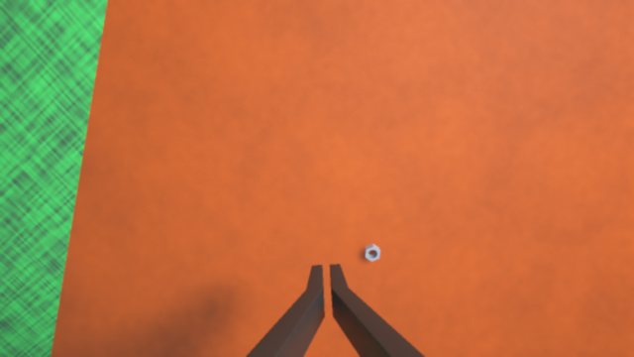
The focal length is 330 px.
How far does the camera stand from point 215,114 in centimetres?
21.1

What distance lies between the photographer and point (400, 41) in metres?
0.198

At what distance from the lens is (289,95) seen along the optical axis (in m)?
0.207

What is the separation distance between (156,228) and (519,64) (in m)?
0.259

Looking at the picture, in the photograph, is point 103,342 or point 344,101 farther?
point 103,342

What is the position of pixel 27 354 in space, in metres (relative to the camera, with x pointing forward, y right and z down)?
(0.258, -0.227, 0.138)

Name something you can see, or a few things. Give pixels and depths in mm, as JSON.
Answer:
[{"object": "nut", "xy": [373, 256], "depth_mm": 228}]

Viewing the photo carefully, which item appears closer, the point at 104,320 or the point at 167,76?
the point at 167,76

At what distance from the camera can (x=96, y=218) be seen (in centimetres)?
22.9

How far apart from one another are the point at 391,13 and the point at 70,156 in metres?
0.226

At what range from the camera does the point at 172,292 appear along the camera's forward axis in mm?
241

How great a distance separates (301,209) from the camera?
0.224m

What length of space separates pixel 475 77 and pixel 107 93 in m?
0.231

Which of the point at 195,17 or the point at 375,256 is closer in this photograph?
the point at 195,17

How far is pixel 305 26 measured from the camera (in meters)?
0.197

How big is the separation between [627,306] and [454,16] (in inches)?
9.38

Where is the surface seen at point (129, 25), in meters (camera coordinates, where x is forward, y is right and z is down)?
(0.200, -0.114, -0.093)

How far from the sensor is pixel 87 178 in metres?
0.222
